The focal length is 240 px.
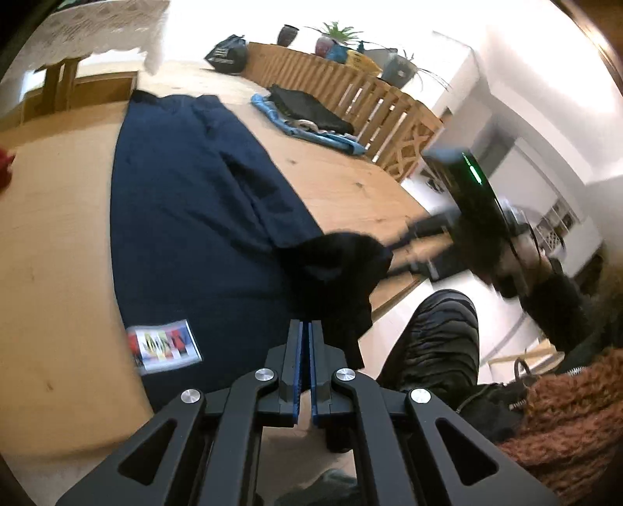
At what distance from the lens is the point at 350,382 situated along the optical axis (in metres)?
0.07

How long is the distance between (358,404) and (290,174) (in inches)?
15.84

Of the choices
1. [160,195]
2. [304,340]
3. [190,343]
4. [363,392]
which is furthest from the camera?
[160,195]

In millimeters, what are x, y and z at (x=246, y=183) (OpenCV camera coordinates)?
(-83, -103, 306)

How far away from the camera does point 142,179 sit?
0.792 feet

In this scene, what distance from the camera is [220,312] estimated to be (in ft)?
0.59

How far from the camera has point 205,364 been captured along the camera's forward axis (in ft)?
0.50

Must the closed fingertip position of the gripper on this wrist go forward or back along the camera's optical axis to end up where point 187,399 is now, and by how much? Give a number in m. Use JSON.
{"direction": "back", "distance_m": 0.072}

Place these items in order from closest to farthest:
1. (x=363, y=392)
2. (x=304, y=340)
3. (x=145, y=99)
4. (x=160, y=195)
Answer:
(x=363, y=392), (x=304, y=340), (x=160, y=195), (x=145, y=99)

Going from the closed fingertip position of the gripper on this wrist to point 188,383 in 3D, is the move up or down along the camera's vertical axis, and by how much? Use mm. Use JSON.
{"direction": "down", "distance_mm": 52}

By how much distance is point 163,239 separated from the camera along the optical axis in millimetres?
206

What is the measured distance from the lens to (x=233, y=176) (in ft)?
1.00

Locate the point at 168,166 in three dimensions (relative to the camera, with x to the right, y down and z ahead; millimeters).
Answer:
(-193, -131, 276)

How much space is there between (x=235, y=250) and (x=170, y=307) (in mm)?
87

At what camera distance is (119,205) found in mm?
202

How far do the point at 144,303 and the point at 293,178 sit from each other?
325 mm

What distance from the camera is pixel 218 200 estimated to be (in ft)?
0.88

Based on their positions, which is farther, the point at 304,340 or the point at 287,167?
the point at 287,167

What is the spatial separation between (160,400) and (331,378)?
0.13 m

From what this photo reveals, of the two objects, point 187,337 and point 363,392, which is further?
point 187,337

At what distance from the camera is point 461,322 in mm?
219

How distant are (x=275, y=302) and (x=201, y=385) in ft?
0.31

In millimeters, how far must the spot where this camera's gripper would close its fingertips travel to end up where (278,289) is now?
91

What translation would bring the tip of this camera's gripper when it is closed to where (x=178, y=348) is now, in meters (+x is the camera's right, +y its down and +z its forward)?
(-0.095, 0.031, 0.020)

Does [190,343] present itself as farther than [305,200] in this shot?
No

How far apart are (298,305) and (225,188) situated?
0.18 metres

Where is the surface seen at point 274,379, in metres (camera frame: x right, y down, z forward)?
(-0.011, 0.039, 0.072)
